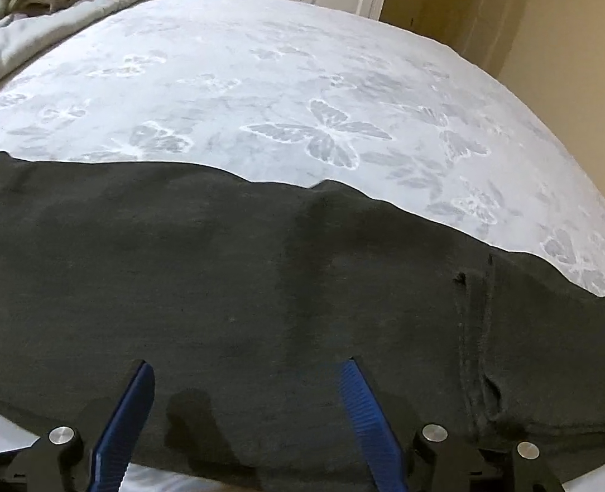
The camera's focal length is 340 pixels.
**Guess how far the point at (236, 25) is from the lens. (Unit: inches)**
26.2 in, roughly.

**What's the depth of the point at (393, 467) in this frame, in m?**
I'd say 0.068 m.

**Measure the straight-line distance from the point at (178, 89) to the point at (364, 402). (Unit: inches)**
approx 15.7 in

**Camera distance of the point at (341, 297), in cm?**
Somewhere near 18.9 cm.

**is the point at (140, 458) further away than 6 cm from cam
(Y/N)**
Y

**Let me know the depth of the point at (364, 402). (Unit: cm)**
9.5 cm.

